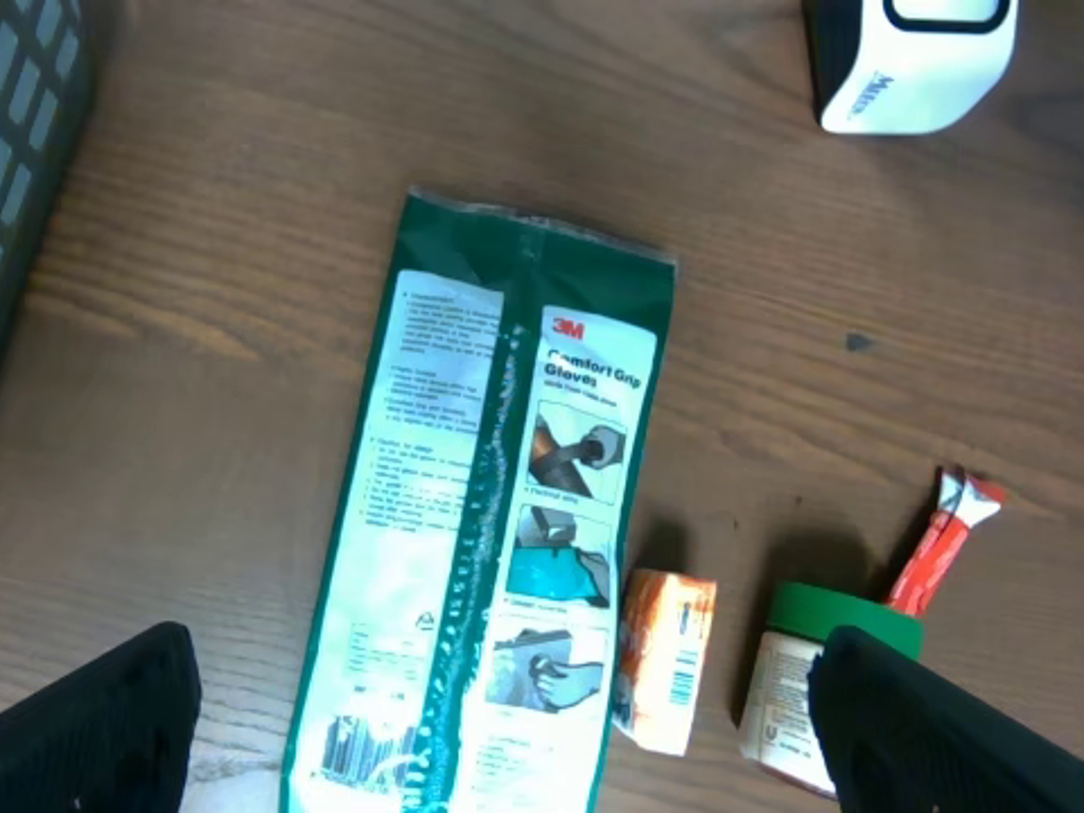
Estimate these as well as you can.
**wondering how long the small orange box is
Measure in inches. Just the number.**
2.9

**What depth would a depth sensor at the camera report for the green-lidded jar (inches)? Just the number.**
13.7

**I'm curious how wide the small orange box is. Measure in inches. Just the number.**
1.4

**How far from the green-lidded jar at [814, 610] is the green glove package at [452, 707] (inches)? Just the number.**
6.9

